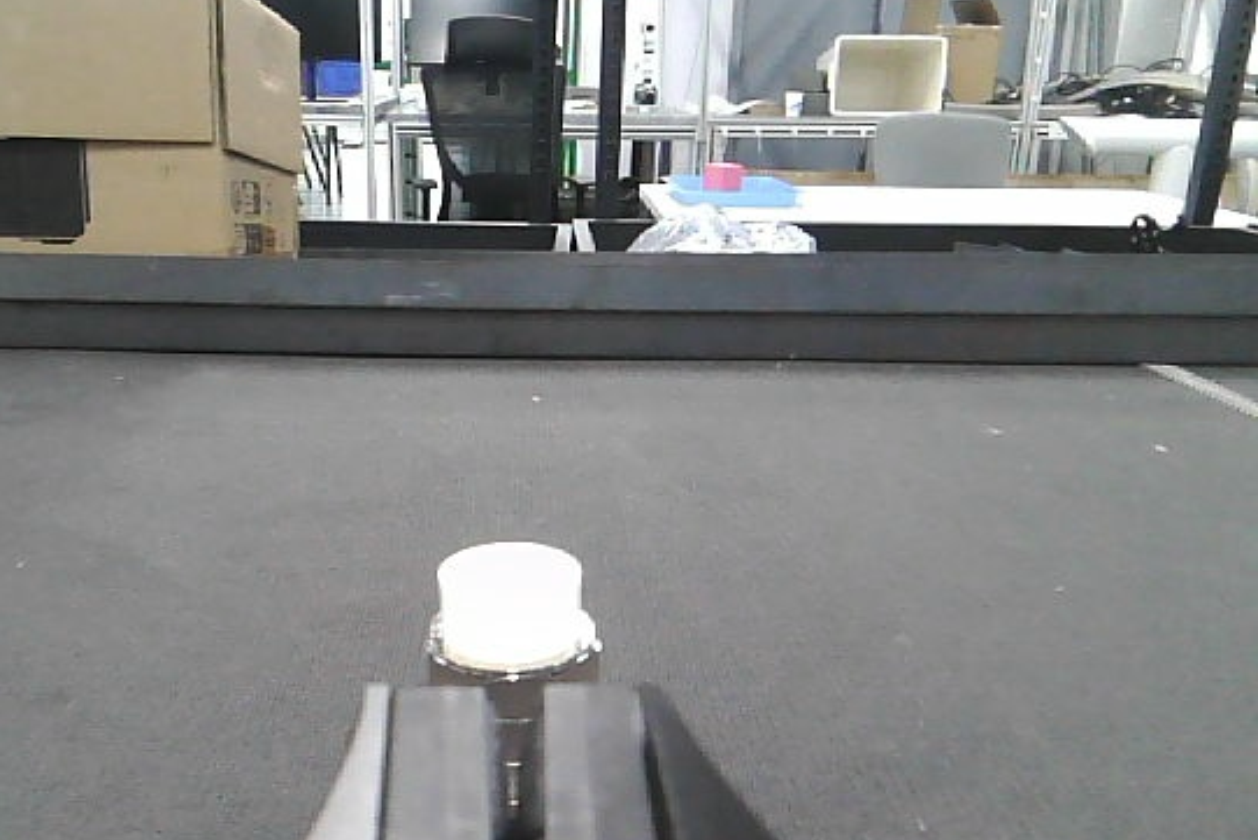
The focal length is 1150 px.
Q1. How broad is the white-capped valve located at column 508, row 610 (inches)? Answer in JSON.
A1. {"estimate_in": 1.7}

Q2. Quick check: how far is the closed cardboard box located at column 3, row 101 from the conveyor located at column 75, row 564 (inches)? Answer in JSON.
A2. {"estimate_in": 20.0}

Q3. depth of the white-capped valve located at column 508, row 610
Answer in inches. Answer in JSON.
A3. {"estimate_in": 12.3}

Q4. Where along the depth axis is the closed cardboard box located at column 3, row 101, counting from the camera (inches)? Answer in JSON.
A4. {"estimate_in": 35.5}

